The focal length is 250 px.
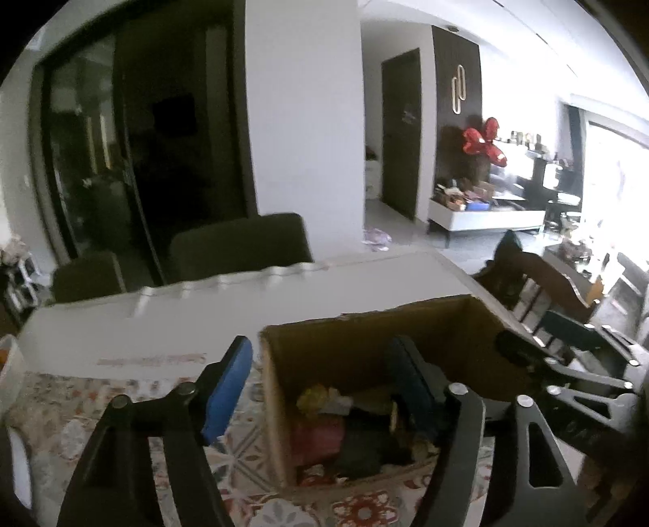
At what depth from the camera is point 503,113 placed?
187.7 centimetres

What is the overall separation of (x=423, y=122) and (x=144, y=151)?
251.2 cm

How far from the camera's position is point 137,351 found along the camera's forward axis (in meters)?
0.37

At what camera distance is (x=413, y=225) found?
9.020ft

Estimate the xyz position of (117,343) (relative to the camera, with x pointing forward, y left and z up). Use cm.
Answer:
(38.0, 43.2, -14.3)

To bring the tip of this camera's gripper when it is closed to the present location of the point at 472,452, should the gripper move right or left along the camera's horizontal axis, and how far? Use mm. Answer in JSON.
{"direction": "right", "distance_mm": 40}

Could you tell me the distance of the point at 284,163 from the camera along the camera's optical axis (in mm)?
1176

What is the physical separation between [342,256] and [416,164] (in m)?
2.43

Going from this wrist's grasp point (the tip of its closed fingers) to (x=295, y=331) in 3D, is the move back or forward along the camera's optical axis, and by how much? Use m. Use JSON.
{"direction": "forward", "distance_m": 0.096}

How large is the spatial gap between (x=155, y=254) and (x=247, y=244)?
1179mm

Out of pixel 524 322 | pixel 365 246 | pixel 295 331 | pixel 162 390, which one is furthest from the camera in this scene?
pixel 365 246

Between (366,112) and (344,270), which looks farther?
(366,112)

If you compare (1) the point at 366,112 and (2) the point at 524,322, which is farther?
(1) the point at 366,112

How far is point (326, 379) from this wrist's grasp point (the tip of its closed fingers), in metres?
0.17

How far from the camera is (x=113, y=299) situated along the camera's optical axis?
1.667ft

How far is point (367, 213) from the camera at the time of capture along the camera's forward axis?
3112 mm

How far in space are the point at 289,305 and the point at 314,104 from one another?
42.22 inches

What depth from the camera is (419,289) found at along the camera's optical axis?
0.51 m

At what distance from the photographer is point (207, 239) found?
581 millimetres

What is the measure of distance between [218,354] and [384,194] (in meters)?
3.43

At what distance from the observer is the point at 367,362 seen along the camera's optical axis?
271mm

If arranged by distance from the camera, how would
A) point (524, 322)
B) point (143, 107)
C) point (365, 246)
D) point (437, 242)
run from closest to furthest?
point (524, 322)
point (143, 107)
point (365, 246)
point (437, 242)

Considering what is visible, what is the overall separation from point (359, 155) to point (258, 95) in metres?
0.63

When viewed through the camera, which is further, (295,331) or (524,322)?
(524,322)

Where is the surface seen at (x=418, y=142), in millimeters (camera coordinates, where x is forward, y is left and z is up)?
(2340, -1081, 1476)

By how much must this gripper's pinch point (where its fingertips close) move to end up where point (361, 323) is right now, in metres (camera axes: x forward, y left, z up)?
(0.106, -0.039, -0.012)

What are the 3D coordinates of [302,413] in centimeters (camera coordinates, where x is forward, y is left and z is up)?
(27.7, 2.4, -17.2)
